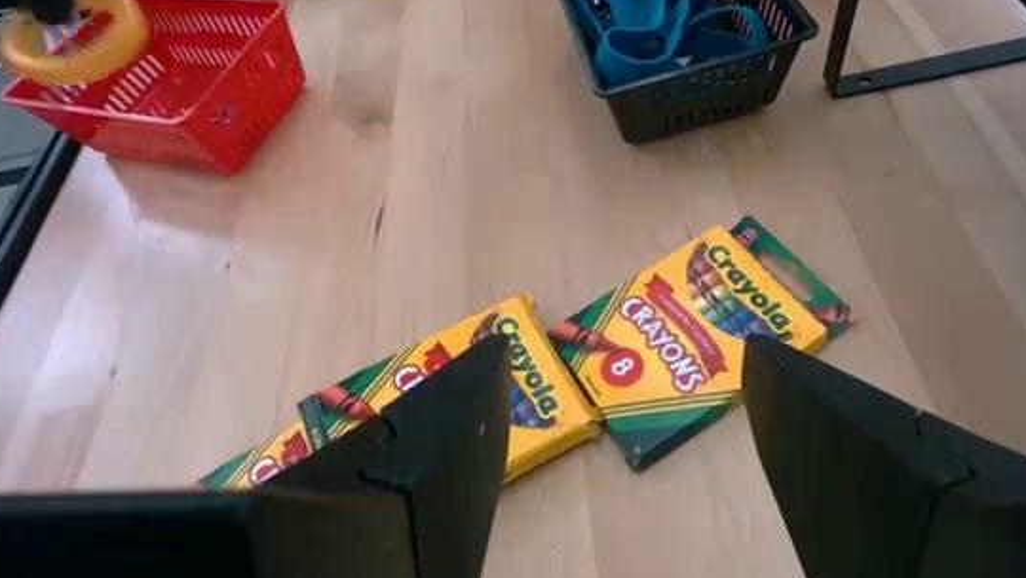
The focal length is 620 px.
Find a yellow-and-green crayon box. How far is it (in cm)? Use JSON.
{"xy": [652, 343], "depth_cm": 26.3}
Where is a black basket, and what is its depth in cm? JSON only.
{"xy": [707, 92], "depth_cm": 31.5}
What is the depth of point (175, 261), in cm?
35.0
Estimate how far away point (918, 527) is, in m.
0.062
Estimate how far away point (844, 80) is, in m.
0.345
